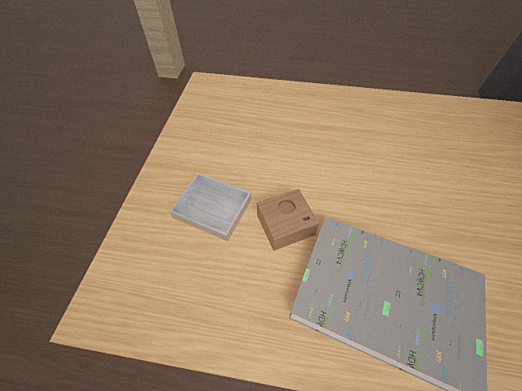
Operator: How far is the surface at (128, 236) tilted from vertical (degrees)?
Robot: 90°
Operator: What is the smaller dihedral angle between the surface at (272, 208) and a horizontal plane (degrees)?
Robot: 0°
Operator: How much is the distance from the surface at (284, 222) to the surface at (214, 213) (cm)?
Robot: 11 centimeters
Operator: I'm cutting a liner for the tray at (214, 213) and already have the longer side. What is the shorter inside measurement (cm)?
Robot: 7 centimeters
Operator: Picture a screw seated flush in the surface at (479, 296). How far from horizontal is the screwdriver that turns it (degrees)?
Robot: 90°
